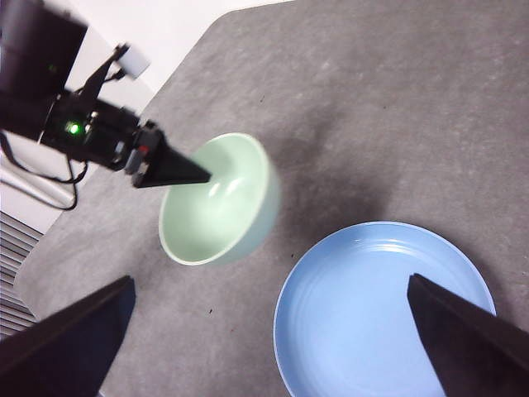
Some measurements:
Compute the distance along the gripper's forward axis from the finger tips to the plate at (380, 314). (Unit: millimeters) -> 187 mm.
How should I move, left or right, to get my gripper in line with the plate? -> Right.
The plate relative to the end effector axis, up/down, as seen from the wrist camera in millimeters? -> Down 161 mm.
In the direction the gripper is pointing, how far off is the bowl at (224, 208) in millimeters? -> 283 mm.
What's the horizontal offset of the bowl from the tool tip in this view in millimeters? -> Left 53 mm.
